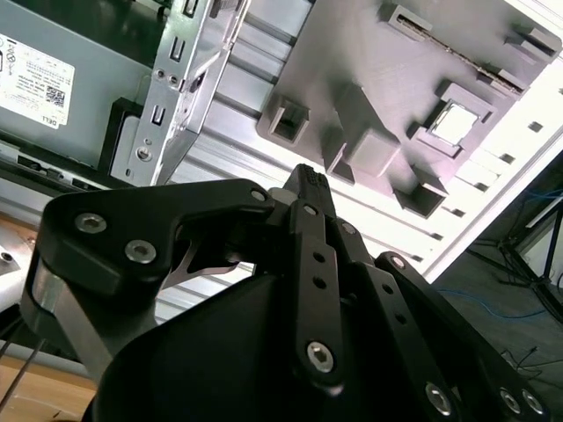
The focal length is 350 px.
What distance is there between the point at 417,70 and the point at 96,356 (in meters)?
0.348

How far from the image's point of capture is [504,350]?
184.4 centimetres

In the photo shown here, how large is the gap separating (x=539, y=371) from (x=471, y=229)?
2137 mm

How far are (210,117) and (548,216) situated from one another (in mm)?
1358

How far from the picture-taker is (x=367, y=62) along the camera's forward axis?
32.7 cm

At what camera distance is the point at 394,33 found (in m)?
0.312

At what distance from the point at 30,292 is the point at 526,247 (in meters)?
1.604

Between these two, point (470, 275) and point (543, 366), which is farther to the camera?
point (543, 366)

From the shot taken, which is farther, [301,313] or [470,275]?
[470,275]

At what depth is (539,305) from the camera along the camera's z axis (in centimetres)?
165.7

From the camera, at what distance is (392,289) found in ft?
0.311

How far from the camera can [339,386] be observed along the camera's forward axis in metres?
0.061

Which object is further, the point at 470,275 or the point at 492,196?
the point at 470,275

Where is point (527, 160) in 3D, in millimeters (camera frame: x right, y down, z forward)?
(270, -53, 377)

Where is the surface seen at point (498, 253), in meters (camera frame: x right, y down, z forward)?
(0.881, 0.181, 1.396)

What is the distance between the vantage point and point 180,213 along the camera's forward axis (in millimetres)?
91

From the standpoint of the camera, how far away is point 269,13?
0.314 meters

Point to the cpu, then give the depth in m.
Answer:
[454, 122], 0.340 m
